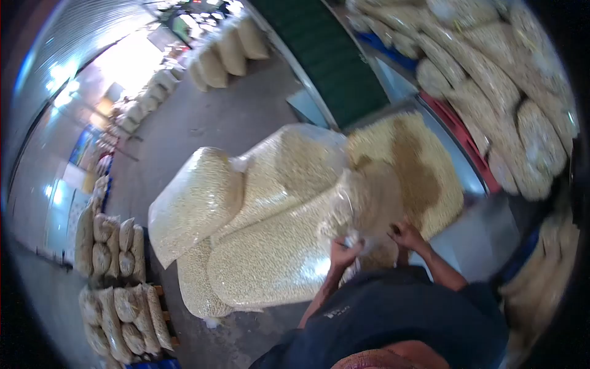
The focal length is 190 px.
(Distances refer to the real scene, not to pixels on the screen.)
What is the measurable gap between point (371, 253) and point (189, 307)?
1.34m

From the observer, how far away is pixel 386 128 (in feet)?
5.37

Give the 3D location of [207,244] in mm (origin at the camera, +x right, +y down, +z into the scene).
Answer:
(-609, 436, 1154)

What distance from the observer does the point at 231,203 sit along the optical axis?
0.95 metres

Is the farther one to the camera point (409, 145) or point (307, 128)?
point (409, 145)

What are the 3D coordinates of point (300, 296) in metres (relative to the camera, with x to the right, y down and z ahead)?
(0.021, 0.566, 0.803)

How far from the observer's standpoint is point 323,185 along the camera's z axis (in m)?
1.09

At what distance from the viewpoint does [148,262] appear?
7.701 feet

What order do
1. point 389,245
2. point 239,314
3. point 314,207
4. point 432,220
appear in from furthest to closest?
point 239,314, point 432,220, point 314,207, point 389,245

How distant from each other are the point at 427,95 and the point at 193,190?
7.164 feet

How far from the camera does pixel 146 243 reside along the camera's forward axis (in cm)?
242.4

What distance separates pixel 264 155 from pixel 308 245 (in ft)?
1.90

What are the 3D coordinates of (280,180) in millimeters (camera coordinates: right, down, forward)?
(-85, -4, 1038)

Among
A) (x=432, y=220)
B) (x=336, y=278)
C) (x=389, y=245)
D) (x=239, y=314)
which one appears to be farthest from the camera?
(x=239, y=314)

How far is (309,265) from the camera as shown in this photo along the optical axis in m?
0.79

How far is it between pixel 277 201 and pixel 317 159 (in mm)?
416

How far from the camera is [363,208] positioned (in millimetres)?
692

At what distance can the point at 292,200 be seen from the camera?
39.23 inches

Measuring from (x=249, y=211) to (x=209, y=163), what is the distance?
1.151 ft

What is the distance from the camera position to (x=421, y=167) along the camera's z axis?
140.5 centimetres

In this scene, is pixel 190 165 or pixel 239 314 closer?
pixel 190 165

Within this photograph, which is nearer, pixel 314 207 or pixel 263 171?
pixel 314 207

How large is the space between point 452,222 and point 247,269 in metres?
1.54
